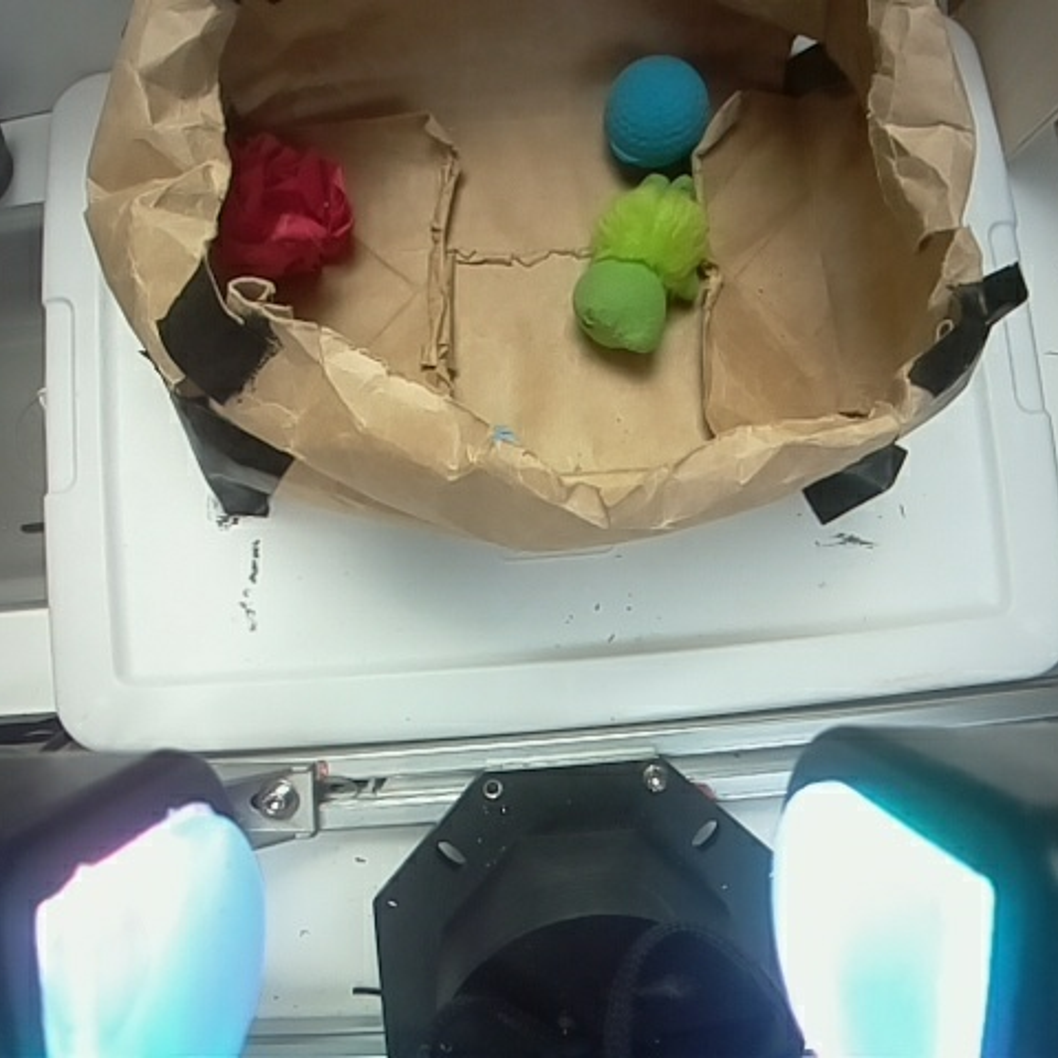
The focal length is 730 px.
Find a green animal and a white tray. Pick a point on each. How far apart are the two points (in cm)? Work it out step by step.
Green animal: at (640, 265), depth ≈ 26.8 cm
White tray: at (545, 620), depth ≈ 28.7 cm
Offset across the image ≈ 13.8 cm
Depth offset = 28.7 - 26.8 = 1.9 cm
Distance = √(offset across the image² + depth offset²) = √(13.8² + 1.9²) = 13.9 cm
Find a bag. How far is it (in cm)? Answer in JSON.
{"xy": [479, 450], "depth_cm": 16.3}
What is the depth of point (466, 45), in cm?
28.8
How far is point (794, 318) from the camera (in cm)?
29.5
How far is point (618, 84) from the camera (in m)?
0.272
